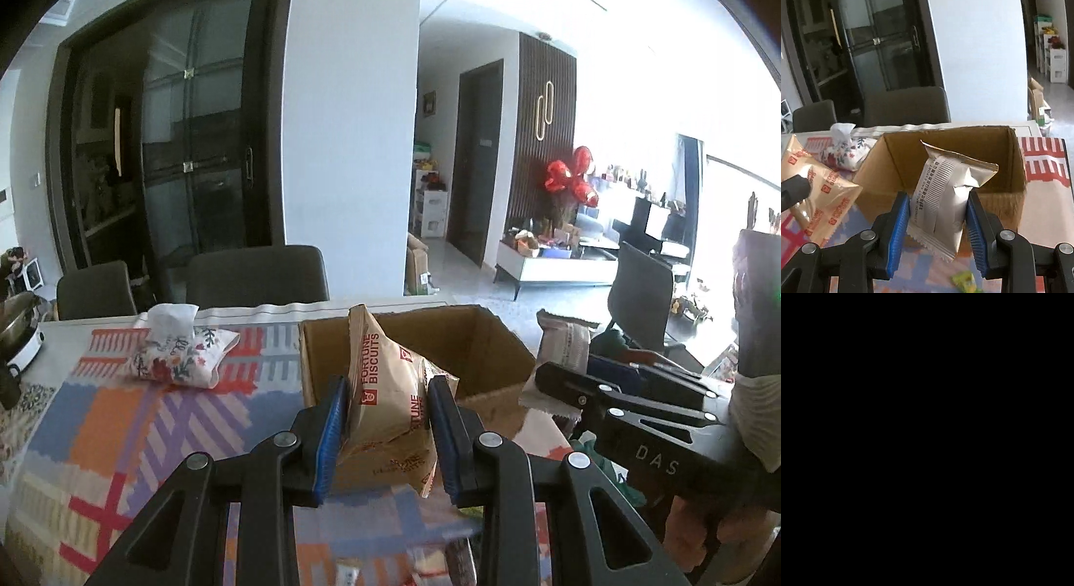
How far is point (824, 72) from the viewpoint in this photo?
2.613 meters

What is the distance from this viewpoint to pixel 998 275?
6.3 cm

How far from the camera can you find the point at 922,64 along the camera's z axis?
4.746ft

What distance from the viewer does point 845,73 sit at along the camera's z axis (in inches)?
97.97

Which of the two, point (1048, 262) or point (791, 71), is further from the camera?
point (791, 71)

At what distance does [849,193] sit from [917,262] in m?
0.218

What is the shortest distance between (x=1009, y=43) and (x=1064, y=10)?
2.420 meters

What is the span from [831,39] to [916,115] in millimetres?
3013

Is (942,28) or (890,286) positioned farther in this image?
(942,28)

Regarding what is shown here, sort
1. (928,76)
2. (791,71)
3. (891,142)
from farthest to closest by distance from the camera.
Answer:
(791,71)
(928,76)
(891,142)

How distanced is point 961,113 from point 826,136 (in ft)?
3.272

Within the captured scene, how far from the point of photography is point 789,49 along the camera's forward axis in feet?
5.088

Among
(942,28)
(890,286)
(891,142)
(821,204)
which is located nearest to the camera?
(821,204)

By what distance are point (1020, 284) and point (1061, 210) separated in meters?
0.347

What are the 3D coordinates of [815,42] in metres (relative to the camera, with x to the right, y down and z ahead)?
(-1.679, -1.516, 2.361)

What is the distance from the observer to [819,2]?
2.053 m

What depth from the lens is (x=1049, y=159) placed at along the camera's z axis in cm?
42.5

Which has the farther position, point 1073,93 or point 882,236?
point 1073,93

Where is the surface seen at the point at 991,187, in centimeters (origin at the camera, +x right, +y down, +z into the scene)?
(12.3, 8.0, 37.2)

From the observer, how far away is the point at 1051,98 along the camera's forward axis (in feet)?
7.711

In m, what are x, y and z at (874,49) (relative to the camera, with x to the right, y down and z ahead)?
(-0.441, -0.786, 1.472)

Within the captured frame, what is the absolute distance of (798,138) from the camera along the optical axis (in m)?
0.904

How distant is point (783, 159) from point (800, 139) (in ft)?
3.038
